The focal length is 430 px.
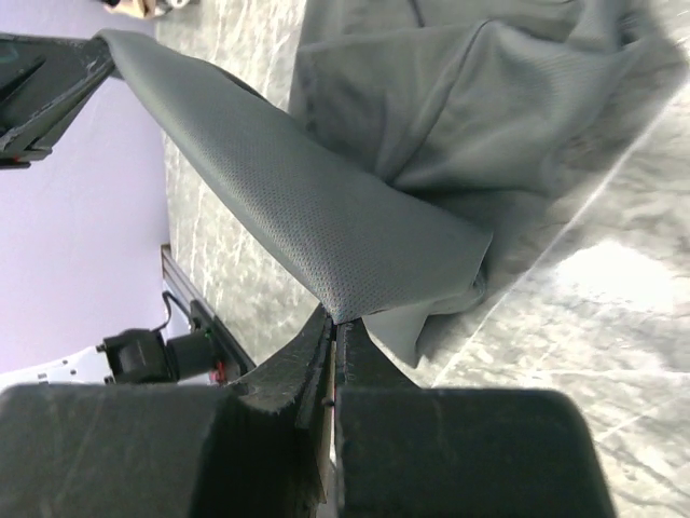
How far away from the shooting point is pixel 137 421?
3.2 centimetres

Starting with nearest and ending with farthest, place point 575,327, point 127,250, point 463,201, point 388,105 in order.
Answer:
point 575,327, point 463,201, point 388,105, point 127,250

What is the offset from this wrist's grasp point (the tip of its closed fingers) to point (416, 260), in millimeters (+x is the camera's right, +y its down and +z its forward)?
(29, -17, 13)

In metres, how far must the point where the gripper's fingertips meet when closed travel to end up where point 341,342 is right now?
0.048

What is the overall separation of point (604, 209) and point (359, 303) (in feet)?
0.381

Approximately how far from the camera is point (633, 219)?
166 mm

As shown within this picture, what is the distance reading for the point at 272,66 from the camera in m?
0.370

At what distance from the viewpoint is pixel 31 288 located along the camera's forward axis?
0.717m

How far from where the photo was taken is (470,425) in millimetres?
32

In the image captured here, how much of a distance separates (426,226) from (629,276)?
0.277ft

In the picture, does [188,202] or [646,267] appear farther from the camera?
[188,202]

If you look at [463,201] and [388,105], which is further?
[388,105]

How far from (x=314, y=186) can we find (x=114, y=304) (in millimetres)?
793

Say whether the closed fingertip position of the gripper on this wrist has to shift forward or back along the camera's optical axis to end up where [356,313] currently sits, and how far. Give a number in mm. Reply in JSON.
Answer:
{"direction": "back", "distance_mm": 23}

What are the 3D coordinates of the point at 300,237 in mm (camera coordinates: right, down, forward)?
(-18, -6, 145)

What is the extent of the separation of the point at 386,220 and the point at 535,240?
0.263ft

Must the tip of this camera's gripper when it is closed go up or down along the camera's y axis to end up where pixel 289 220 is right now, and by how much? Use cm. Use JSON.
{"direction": "up", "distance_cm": 3.1}

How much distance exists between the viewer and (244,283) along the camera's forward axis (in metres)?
0.511

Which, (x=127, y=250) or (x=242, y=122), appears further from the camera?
(x=127, y=250)

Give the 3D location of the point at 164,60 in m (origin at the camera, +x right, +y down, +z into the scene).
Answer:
(-0.096, -0.099, 0.213)

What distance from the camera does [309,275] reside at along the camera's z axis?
0.137 meters

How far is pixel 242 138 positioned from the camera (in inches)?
7.00

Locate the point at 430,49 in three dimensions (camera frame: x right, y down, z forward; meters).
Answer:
(0.041, -0.110, 0.223)

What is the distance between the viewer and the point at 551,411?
0.032 metres

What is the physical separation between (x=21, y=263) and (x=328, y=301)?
782 mm

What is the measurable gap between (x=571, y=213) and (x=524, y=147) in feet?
0.118

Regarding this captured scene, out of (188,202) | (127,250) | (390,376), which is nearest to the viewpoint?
(390,376)
